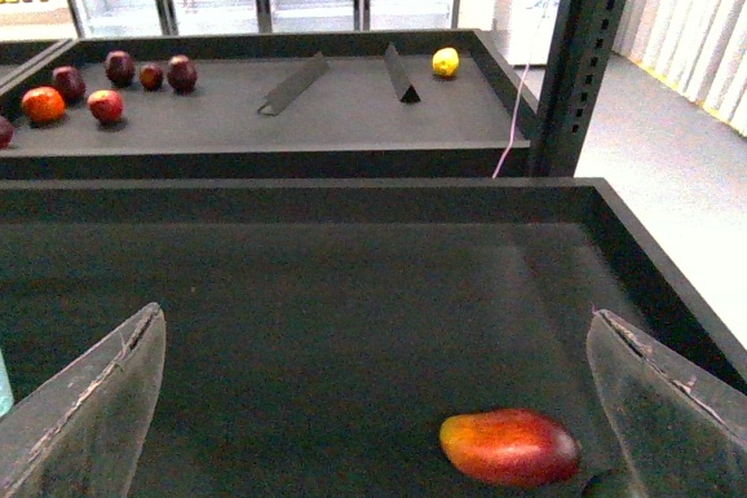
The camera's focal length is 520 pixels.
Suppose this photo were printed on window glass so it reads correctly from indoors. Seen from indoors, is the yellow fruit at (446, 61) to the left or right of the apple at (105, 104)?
right
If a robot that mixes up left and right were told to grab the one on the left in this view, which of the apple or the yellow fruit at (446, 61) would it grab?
the yellow fruit
